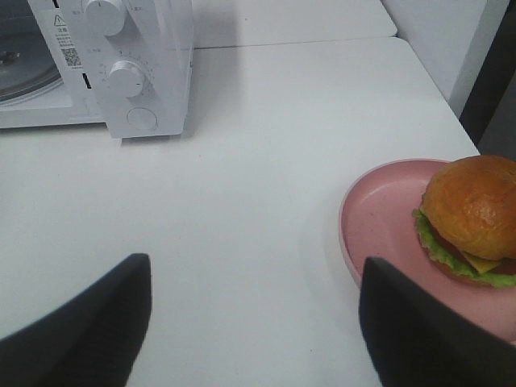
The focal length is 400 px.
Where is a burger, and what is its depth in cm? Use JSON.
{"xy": [472, 218], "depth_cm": 33.7}
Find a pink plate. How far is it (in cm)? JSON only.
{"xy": [379, 222], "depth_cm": 42.2}
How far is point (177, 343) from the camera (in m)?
0.351
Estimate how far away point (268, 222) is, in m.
0.430
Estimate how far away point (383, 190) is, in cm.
44.9
